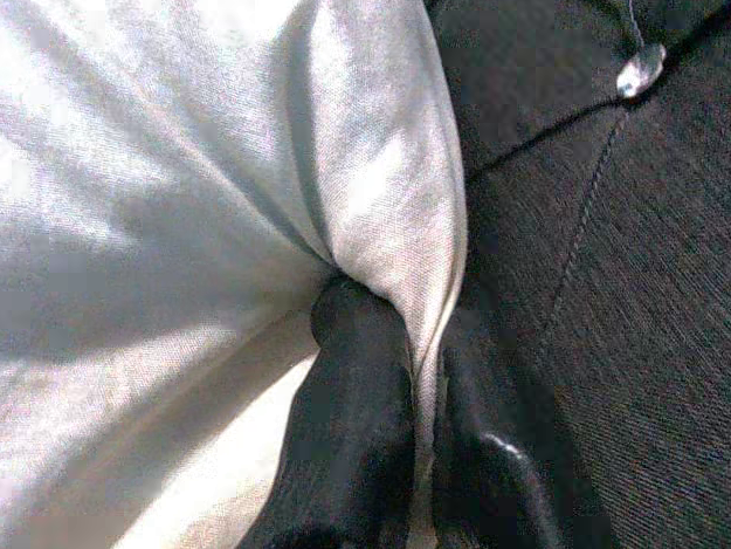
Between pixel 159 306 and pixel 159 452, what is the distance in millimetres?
30

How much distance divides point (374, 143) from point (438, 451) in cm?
4.7

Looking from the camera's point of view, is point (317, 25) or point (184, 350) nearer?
point (317, 25)

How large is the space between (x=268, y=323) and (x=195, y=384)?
18 millimetres

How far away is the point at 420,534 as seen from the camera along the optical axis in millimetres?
74

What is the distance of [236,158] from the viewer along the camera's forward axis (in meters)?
0.075

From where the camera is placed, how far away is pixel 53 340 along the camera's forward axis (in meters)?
0.084

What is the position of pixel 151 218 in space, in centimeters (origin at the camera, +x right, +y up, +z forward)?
(-3.5, 0.9, 7.8)

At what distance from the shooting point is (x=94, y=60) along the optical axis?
72mm

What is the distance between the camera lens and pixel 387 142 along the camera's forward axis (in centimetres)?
7.2

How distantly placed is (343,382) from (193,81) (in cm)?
4.9

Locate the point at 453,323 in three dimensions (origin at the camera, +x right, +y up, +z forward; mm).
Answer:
(13, -7, 72)

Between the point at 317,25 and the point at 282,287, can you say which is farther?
the point at 282,287

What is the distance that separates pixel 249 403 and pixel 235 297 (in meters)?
0.023

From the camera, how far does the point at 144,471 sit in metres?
0.093

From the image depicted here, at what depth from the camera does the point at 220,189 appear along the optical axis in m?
0.078

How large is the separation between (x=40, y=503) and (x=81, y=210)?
5.5 cm

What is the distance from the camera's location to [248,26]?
0.067 meters

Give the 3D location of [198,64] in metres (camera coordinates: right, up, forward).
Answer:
(-0.025, 0.031, 0.070)

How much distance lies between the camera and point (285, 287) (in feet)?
0.293
